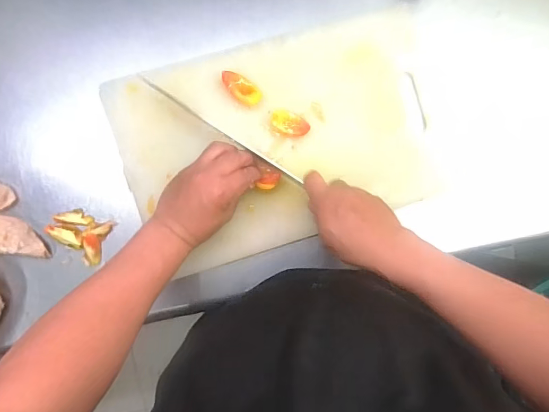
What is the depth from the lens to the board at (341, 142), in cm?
51.9
